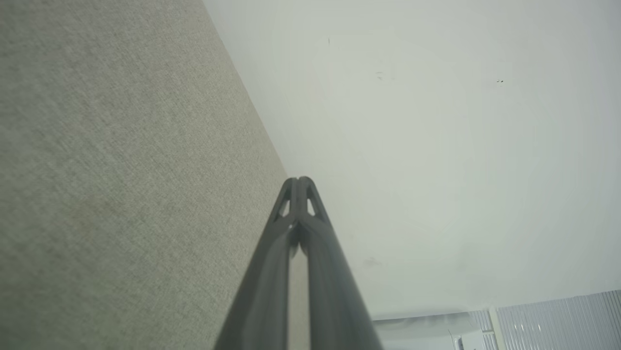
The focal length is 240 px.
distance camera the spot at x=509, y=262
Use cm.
The depth is 96.1 cm.
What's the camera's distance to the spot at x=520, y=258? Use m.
I'd estimate 0.940 m.
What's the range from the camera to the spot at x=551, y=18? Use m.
It's about 0.474 m away.
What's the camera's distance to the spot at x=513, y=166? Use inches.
The depth is 27.3 in.
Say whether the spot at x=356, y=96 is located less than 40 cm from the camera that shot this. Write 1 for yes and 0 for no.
0
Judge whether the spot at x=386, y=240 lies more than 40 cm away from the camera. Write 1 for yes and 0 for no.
1
